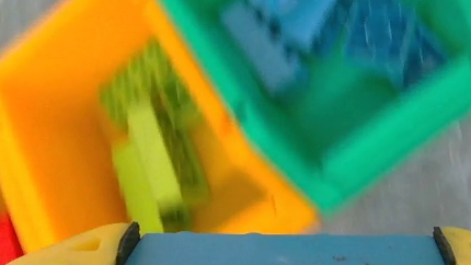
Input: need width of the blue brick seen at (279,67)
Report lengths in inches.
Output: 0.9 inches
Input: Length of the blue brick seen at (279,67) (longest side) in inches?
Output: 2.5 inches
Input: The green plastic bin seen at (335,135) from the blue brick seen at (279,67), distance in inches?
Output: 2.1 inches
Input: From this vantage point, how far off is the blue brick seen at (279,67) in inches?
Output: 9.8 inches
